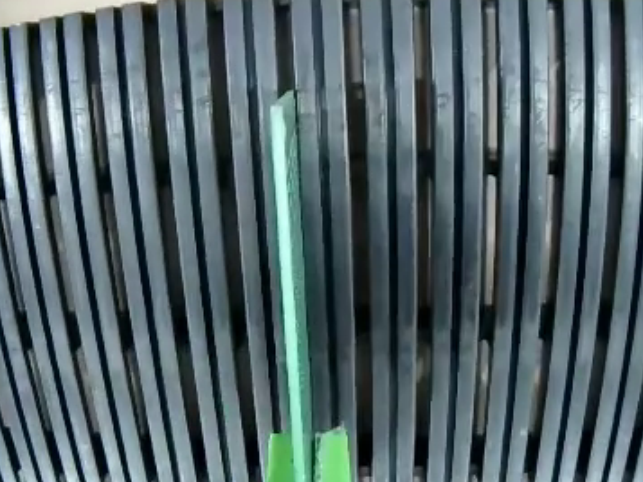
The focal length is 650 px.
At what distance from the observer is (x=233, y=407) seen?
171mm

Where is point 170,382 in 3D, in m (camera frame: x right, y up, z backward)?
(-0.041, -0.038, -0.170)

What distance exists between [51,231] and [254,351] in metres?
0.062

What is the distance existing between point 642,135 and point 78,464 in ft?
0.599

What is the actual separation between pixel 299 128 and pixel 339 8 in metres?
0.030

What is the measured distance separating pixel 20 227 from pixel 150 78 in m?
0.052

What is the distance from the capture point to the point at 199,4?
0.474 feet

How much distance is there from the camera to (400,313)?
0.530 ft

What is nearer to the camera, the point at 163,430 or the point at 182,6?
the point at 182,6

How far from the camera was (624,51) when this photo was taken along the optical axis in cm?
14.1

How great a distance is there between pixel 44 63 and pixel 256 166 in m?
0.061

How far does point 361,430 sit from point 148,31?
0.120 metres

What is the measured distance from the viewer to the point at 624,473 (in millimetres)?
172

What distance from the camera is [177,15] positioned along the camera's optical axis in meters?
0.146

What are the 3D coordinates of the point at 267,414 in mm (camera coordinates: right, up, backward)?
(-15, -47, -171)

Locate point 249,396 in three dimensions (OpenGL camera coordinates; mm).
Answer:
(-20, -42, -173)

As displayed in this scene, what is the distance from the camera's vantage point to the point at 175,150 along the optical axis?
6.04 inches

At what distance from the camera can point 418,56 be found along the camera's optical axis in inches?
5.84

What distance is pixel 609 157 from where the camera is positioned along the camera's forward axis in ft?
0.482

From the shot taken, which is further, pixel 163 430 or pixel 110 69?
pixel 163 430

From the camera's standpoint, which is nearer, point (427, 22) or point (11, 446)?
point (427, 22)
